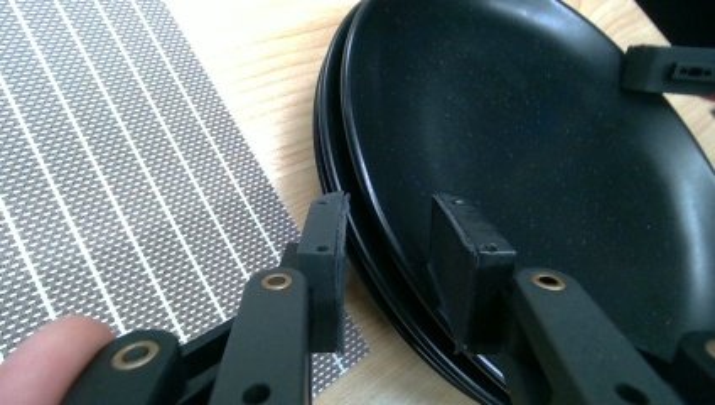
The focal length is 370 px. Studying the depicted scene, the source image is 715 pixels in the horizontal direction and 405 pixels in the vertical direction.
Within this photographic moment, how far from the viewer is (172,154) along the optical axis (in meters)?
0.133

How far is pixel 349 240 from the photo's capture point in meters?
0.100

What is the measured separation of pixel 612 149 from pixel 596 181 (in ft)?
0.086

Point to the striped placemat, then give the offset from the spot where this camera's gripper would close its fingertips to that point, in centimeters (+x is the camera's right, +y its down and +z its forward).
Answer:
(118, 169), offset (-9.1, -1.9, 1.0)

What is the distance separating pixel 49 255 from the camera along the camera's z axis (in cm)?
10.7

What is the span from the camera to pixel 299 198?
0.148 m

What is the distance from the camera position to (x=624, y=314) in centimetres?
16.5

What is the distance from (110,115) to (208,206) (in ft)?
0.156

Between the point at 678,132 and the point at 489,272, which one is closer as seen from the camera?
the point at 489,272

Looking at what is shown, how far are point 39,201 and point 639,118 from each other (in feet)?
0.920

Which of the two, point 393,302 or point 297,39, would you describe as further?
point 297,39

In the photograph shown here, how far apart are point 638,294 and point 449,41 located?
152mm

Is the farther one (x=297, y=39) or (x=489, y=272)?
(x=297, y=39)

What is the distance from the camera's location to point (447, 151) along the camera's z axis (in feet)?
0.544

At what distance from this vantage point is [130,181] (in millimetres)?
124

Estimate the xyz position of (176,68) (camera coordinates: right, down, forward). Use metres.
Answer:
(-0.074, -0.054, 0.147)

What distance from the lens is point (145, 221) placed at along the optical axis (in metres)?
0.121

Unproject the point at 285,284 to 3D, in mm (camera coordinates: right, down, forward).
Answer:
(-13, 15, 68)
